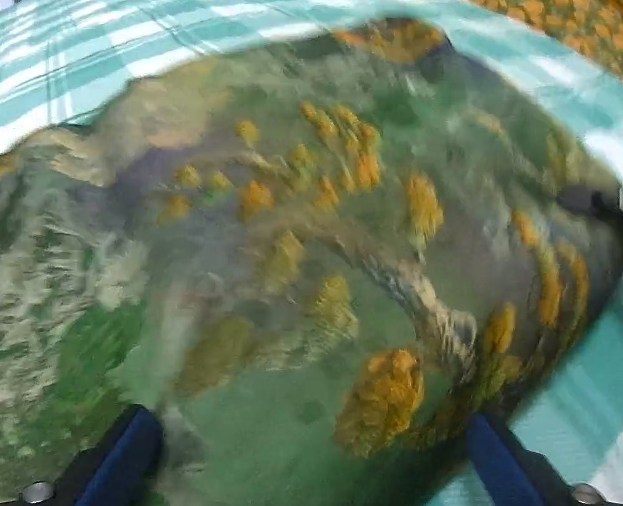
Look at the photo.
Is the teal-and-white checked sheet at pixel (164, 19) less than 80 cm away from where the picture was taken? Write 1 for yes and 0 for no.
Answer: 1
How far is the folded green-and-orange printed garment at pixel (252, 314) to the spot at pixel (13, 253) (centimetres)?
Answer: Estimated: 12.4 cm.
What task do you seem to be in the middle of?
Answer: Handling or folding a printed cloth item
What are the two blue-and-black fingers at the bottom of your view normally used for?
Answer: Gripping and picking things up
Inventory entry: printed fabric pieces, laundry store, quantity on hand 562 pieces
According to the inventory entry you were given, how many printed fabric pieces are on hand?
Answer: 562 pieces
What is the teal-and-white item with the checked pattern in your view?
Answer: A checked cloth or sheet
